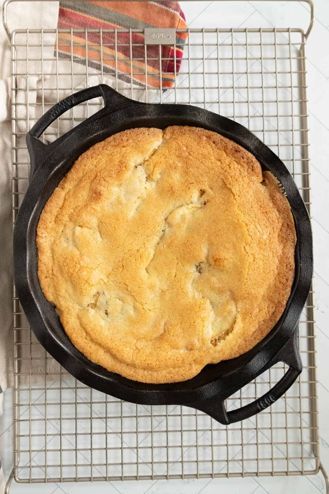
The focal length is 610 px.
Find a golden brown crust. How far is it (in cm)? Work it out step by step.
Position in the image: (166, 253)
Opposite edges: (48, 298), (287, 203)
Size in the image = √((287 - 48)² + (298 - 203)²) = 257 px
True size ≈ 22.7 cm
Distance = focal length × true size / size in the image = 610 × 22.7 / 257 = 53.9 cm
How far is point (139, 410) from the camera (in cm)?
63.5
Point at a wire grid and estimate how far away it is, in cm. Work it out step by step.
Position in the image: (112, 423)
Opposite edges: (146, 478), (188, 32)
Size in the image = √((188 - 146)² + (478 - 32)²) = 448 px
True size ≈ 47.1 cm
Distance = focal length × true size / size in the image = 610 × 47.1 / 448 = 64.1 cm
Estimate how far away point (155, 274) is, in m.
0.537
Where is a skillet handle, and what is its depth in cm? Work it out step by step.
Position in the image: (266, 398)
Opposite edges: (216, 419), (300, 357)
Size in the image = √((300 - 216)² + (419 - 357)²) = 104 px
True size ≈ 9.2 cm
Distance = focal length × true size / size in the image = 610 × 9.2 / 104 = 54.0 cm
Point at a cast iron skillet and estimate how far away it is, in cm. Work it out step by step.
Position in the image: (46, 314)
Opposite edges: (53, 106), (255, 413)
Size in the image = √((255 - 53)² + (413 - 106)²) = 367 px
True size ≈ 32.3 cm
Distance = focal length × true size / size in the image = 610 × 32.3 / 367 = 53.7 cm
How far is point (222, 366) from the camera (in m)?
0.544
